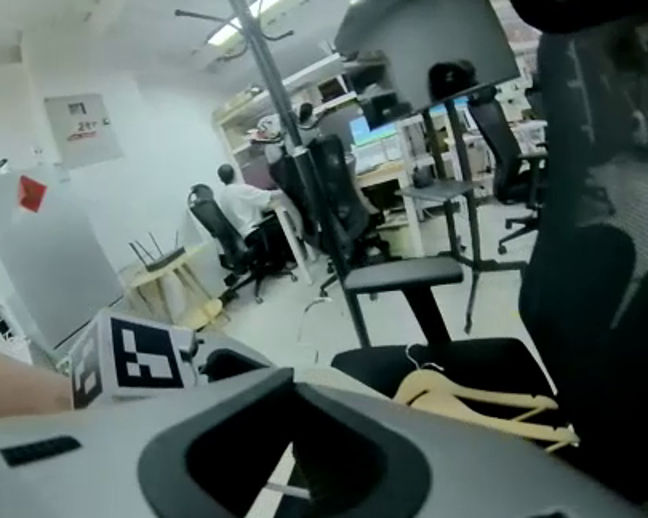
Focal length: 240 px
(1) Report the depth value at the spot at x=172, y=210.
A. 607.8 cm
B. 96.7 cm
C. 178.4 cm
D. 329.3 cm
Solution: C
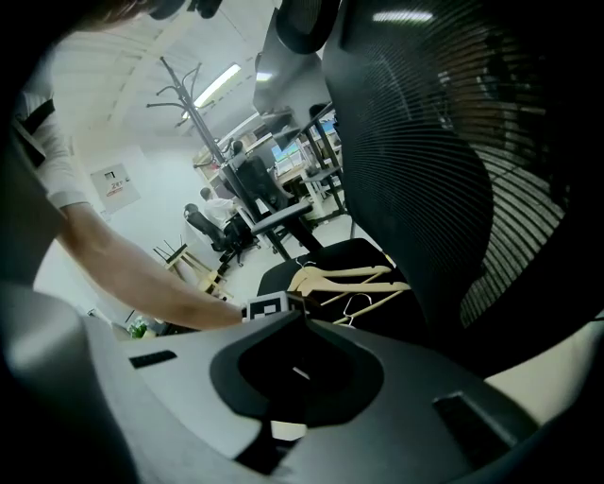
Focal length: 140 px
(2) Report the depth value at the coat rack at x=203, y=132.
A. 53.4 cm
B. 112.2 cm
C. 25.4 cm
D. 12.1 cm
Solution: A
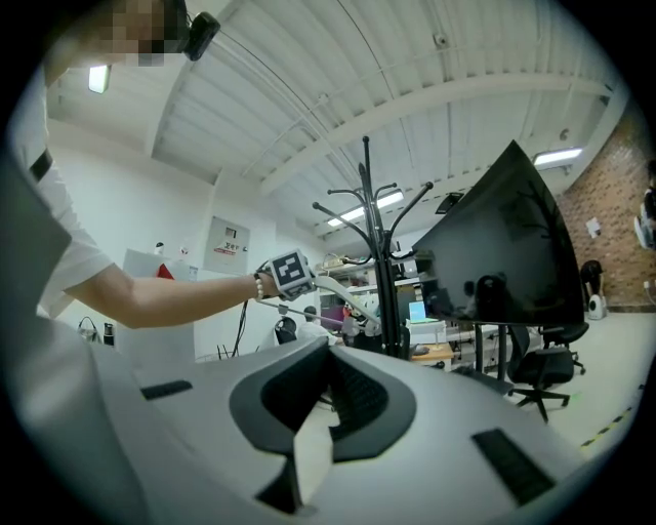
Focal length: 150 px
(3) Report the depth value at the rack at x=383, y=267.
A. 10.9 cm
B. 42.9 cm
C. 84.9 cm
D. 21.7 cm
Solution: B
